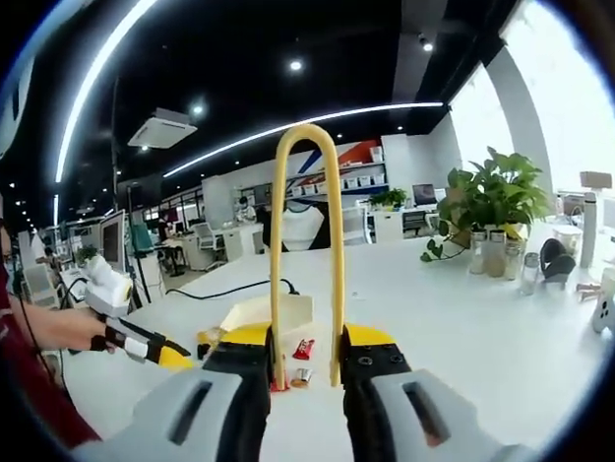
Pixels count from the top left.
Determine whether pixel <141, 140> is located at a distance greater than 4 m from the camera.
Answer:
no
